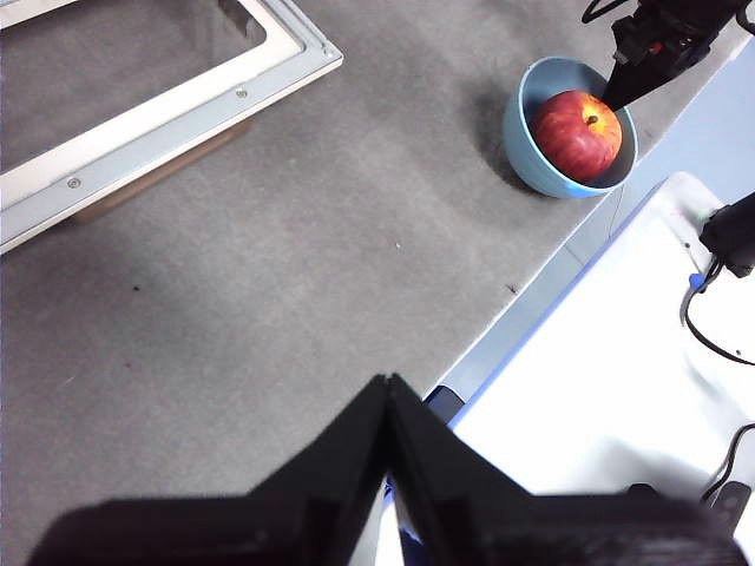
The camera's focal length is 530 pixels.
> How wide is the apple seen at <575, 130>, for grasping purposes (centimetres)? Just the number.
7.3
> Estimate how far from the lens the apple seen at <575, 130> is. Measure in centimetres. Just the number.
42.2
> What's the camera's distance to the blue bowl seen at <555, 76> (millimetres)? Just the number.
466
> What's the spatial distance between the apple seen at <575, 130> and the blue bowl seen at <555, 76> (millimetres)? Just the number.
74
